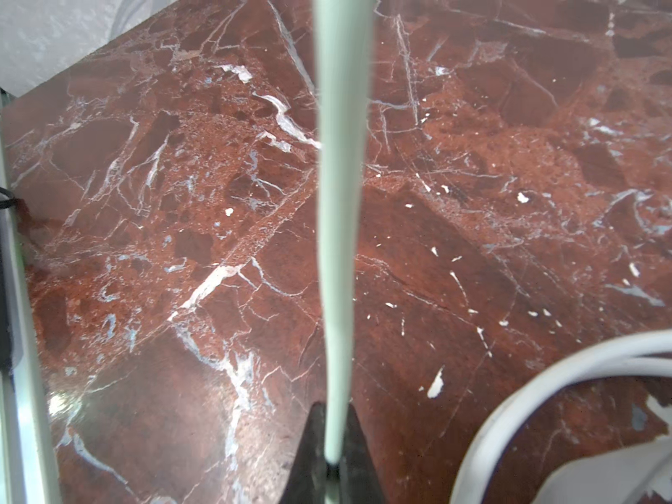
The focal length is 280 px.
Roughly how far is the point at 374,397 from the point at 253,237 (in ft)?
0.39

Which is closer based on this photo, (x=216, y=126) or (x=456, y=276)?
(x=456, y=276)

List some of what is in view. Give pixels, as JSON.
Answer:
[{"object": "pale cable", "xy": [339, 209]}]

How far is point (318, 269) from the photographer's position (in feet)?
0.56

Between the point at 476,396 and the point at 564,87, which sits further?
the point at 564,87

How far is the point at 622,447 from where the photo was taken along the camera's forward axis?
4.55 inches

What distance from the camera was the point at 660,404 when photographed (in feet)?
0.39

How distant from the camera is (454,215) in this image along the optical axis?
0.17m

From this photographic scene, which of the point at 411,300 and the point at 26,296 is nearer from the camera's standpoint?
the point at 411,300

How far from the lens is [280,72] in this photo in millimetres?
267

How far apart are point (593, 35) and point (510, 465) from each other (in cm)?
28.0

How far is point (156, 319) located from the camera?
17.6cm

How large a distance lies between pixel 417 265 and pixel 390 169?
0.227ft

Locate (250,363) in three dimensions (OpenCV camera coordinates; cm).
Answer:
(-4.7, 5.7, 15.4)

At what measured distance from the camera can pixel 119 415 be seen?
15.3cm

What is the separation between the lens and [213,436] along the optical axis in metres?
0.14

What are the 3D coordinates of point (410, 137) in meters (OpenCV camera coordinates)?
(0.053, -0.077, 0.205)

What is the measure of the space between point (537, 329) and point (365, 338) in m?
0.08
